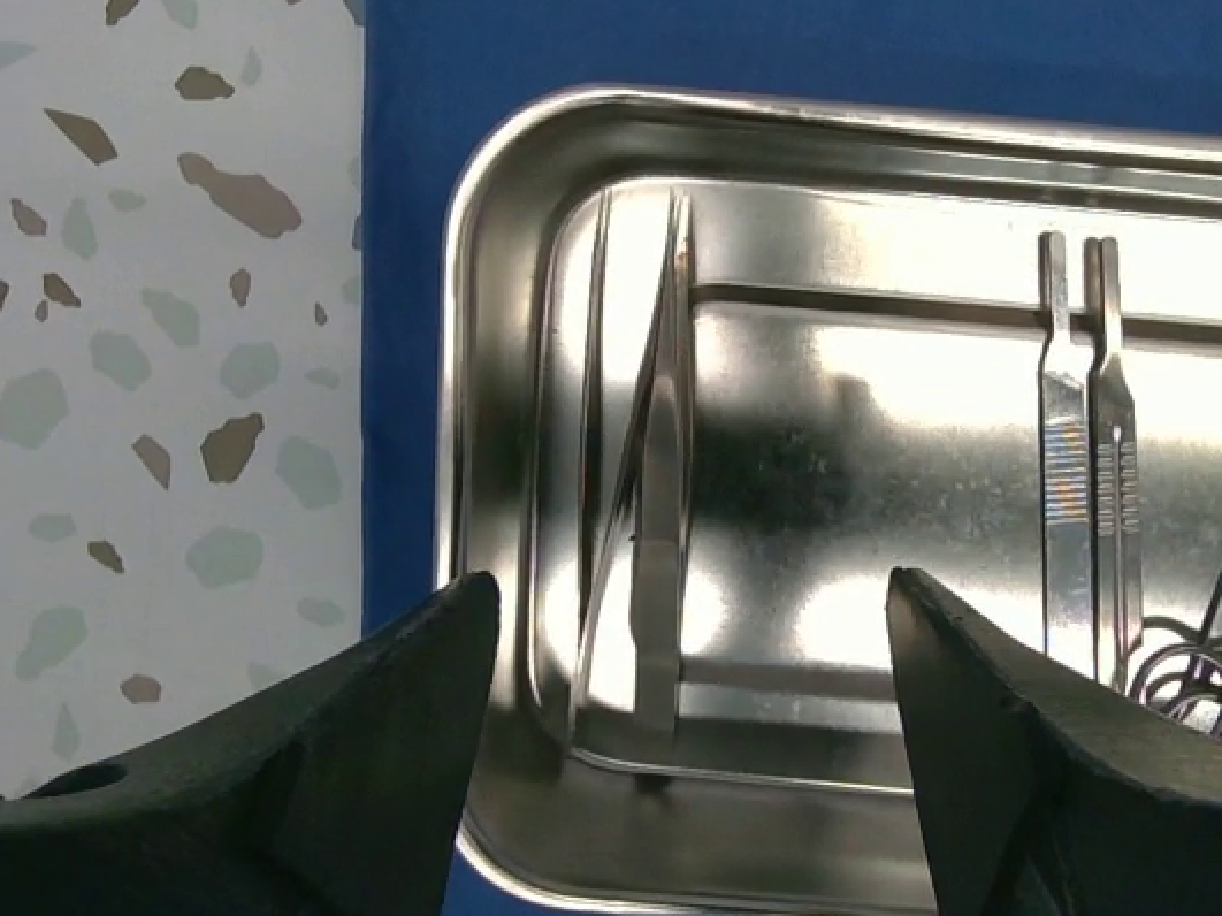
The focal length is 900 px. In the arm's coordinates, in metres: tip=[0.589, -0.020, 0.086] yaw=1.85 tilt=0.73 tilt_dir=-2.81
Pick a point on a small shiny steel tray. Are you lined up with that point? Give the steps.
Small shiny steel tray: at (864, 332)
Where the gripper would land if lowered vertically: (719, 505)
Error right in the picture ≈ 0.033 m
Error up in the picture ≈ 0.040 m
Picture right, in the arm's axes = (cos(yaw), sin(yaw)) = (cos(1.85), sin(1.85)) = (-0.276, 0.961)
Picture up, in the arm's axes = (-sin(yaw), cos(yaw)) = (-0.961, -0.276)
Move = error right × picture right + error up × picture up = 0.033 × (-0.276, 0.961) + 0.040 × (-0.961, -0.276) = (-0.048, 0.021) m
New position = tip + move = (0.589, -0.020) + (-0.048, 0.021) = (0.541, 0.001) m
Distance to move = √((-0.048)² + 0.021²) = 0.052 m
Lined up (within 0.02 m)? 0.052 ≥ 0.02, so no
